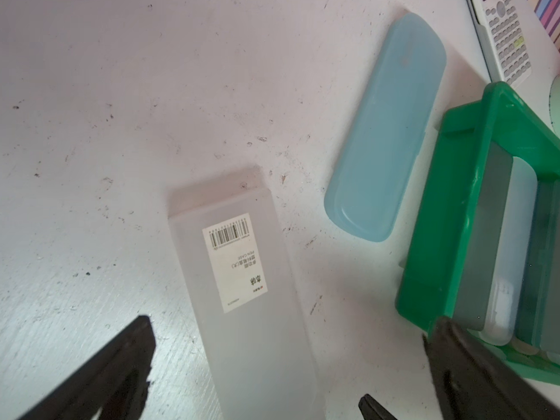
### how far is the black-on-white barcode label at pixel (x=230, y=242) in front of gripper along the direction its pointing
109 millimeters.

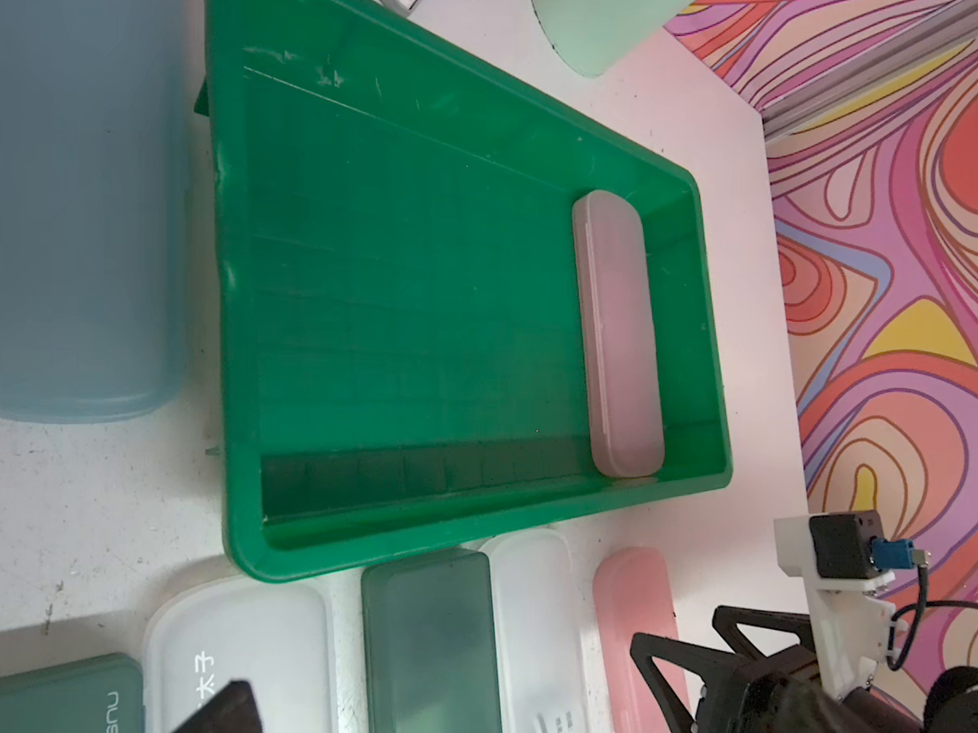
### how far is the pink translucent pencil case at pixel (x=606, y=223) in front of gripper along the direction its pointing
385 millimeters.

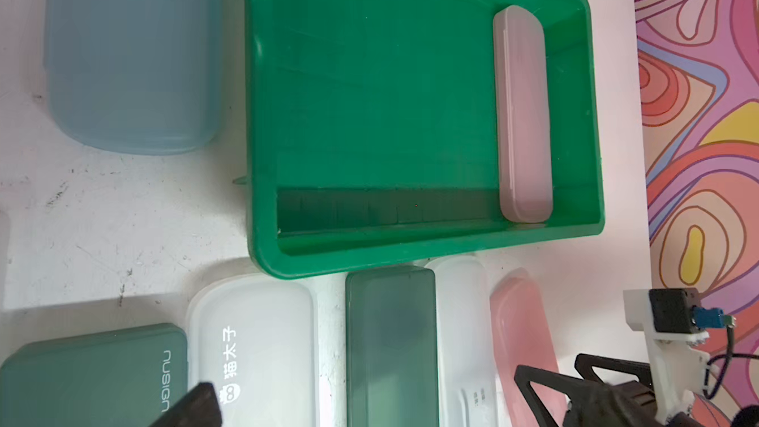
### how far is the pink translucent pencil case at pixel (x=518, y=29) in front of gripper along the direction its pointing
369 millimeters.

